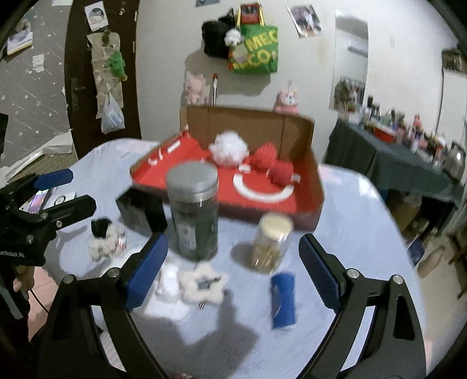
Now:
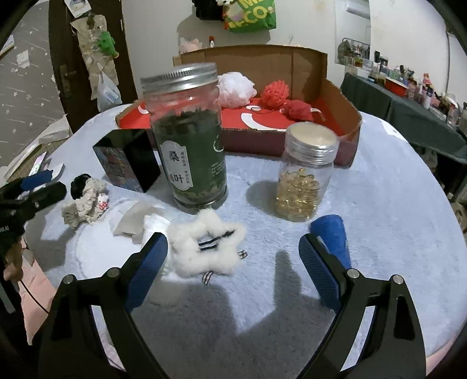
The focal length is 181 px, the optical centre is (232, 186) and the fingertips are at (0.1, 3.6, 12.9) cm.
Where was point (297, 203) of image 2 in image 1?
[264, 262]
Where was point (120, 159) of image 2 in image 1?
[140, 217]
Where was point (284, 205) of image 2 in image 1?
[256, 262]
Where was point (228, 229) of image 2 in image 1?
[217, 276]
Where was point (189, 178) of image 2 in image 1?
[194, 245]
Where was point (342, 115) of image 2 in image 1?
[314, 189]
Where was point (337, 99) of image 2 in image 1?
[313, 173]
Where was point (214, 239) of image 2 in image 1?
[207, 281]
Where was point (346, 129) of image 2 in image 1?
[314, 205]
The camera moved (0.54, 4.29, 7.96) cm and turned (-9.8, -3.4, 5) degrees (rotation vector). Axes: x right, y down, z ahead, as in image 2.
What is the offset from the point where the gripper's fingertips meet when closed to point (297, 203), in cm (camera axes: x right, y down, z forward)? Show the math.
Same point in image 1: (264, 262)
Lens distortion: too large to triangulate
Estimated depth ≈ 14.3 cm
Right of the camera ≈ 5.4 cm
Down from the camera ≈ 1.5 cm
From the fingertips = (right, down, depth) - fingertips = (5.4, 1.5, 14.3) - (0.1, 3.6, 12.9) = (5.3, -2.1, 1.4) cm
Between the fingers? no
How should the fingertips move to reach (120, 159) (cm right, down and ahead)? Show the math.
Same point in image 1: (140, 217)
Lens distortion: too large to triangulate
Estimated depth ≈ 16.6 cm
Right of the camera ≈ -12.0 cm
Down from the camera ≈ -2.9 cm
From the fingertips = (right, down, depth) - fingertips = (-12.0, -2.9, 16.6) - (0.1, 3.6, 12.9) = (-12.1, -6.5, 3.7) cm
Between the fingers? no
